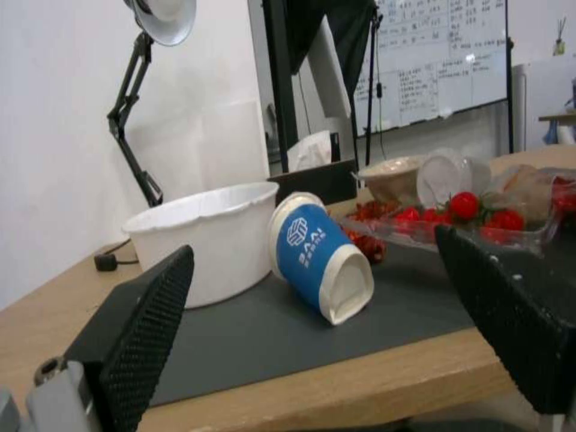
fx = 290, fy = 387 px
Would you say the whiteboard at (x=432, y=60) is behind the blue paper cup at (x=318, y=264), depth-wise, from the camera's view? Yes
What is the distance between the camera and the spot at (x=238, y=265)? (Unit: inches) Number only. 14.5
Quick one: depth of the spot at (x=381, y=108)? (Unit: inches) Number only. 101.4
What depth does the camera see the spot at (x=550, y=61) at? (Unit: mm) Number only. 2575
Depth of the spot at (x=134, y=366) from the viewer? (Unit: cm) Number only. 7.4
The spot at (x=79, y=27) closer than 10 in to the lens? No
